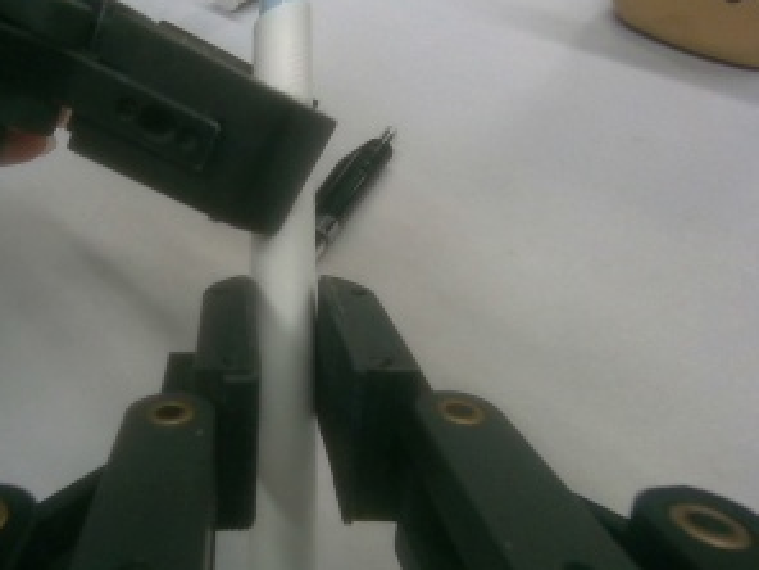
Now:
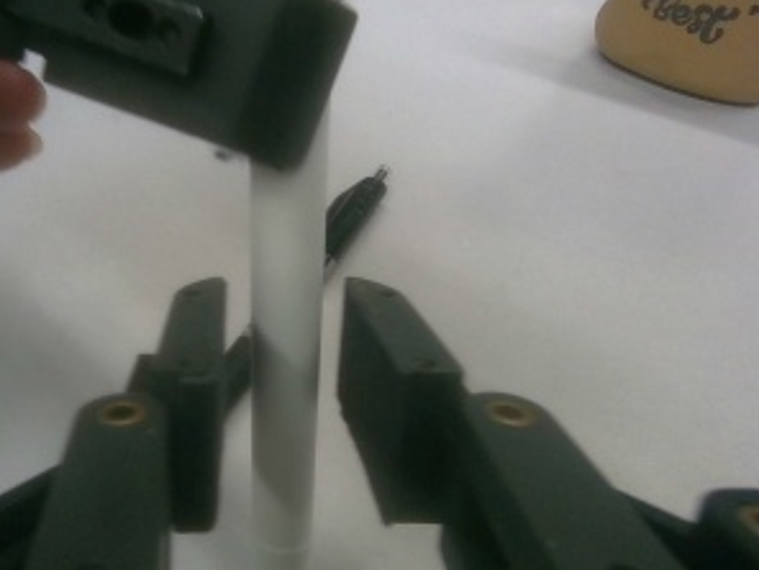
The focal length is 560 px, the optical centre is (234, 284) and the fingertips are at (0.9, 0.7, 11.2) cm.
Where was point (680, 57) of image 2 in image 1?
[701, 19]
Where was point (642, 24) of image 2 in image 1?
out of view
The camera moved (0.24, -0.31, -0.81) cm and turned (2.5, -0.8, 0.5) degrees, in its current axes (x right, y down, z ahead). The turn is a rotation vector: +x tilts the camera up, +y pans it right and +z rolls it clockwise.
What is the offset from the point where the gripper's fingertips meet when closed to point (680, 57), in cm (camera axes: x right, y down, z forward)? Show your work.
Same point in image 1: (701, 19)
Lens distortion: small
With the camera's turn undone = (701, 19) rotated by (-2.5, 0.8, -0.5) degrees = (703, 41)
Parallax in x = 703 - 680 = 23 px
Pixels from centre = 703 - 234 = 469 px
Depth = (focal length * move right - pixels from centre * move ahead) / parallax = (560 * 0.24 - 469 * (-0.81)) / 23 = (134.4 - (-379.89)) / 23 = 514.29 / 23 = 22.4 cm
Right of the camera ~ 18.1 cm
Down from the camera ~ -9.2 cm
Offset = (right, down, depth) - fingertips = (18.1, -9.2, 22.4) - (0.9, 0.7, 11.2) = (17.2, -9.9, 11.2) cm
Between the fingers? no
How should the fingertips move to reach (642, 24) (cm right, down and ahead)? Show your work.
Same point in image 1: out of view, so can't triangulate
Depth by eye ~ 23.2 cm
Right of the camera ~ 17.1 cm
Down from the camera ~ -10.9 cm
Offset = (right, down, depth) - fingertips = (17.1, -10.9, 23.2) - (0.9, 0.7, 11.2) = (16.2, -11.6, 12.0) cm
Between the fingers? no
